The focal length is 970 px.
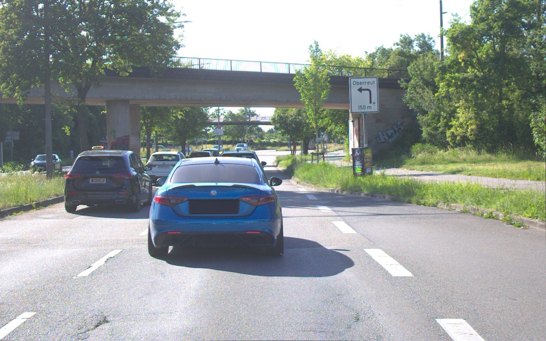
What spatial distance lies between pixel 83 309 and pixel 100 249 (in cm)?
612

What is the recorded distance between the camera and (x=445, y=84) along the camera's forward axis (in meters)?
59.6

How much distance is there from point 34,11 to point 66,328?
1254 inches

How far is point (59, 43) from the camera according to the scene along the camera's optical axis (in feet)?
124

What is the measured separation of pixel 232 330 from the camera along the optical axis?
8278mm

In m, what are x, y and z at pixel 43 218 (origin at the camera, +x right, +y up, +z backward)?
(-5.11, -1.16, -21.91)

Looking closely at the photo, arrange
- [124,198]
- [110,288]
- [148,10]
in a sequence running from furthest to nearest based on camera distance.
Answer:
1. [148,10]
2. [124,198]
3. [110,288]

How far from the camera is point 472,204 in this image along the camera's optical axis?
920 inches

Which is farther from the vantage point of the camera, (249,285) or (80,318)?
(249,285)

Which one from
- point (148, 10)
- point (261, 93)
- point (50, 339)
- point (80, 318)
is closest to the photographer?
point (50, 339)

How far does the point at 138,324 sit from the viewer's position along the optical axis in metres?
8.68

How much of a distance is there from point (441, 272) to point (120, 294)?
4079 millimetres

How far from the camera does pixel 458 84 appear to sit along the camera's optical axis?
60782mm

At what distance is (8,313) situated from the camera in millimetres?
9115

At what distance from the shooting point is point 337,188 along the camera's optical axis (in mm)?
34797

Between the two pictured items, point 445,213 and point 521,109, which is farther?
point 521,109

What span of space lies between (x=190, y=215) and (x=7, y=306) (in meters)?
3.37

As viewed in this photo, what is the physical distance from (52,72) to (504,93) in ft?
103

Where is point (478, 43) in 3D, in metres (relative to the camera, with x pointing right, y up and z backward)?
(12.34, 7.30, -57.92)

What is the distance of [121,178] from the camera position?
22.7 m

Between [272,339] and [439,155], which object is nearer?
[272,339]

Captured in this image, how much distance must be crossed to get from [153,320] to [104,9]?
3132cm

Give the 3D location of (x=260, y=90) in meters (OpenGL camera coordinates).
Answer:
(-0.67, 4.91, -63.03)
